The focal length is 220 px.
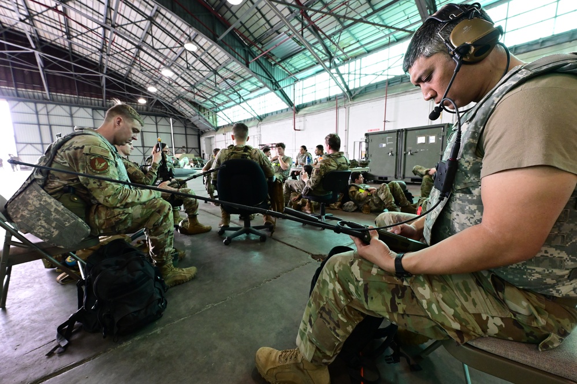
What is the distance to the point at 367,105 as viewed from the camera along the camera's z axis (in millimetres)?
9445

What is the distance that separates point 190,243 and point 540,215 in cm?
287

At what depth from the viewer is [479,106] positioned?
653 mm

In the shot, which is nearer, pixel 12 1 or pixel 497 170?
pixel 497 170

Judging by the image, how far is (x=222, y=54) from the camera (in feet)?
35.2

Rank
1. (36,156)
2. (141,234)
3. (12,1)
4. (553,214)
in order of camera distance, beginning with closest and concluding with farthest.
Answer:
(553,214)
(141,234)
(12,1)
(36,156)

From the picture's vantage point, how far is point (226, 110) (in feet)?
56.4

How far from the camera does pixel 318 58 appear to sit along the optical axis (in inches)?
324

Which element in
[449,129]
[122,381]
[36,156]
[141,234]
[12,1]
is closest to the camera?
[122,381]

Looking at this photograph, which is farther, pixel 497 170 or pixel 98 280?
pixel 98 280

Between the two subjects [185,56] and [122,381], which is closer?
[122,381]

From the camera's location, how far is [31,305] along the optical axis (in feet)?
5.05

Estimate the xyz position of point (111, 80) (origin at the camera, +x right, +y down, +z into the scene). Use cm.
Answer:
(-1314, -826, 1658)

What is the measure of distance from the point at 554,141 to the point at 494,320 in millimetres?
490

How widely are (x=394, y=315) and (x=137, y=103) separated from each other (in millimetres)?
22755

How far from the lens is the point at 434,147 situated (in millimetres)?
6660

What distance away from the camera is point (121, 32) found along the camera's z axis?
1045cm

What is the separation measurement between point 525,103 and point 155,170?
3.26 meters

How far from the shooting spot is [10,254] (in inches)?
53.1

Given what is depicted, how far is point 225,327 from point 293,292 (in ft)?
1.78

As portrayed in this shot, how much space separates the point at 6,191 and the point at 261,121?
38.2 ft

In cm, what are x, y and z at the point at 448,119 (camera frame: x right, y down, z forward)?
(537, -242, 750)

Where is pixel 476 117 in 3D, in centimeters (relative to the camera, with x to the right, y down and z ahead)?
(54, -21, 64)
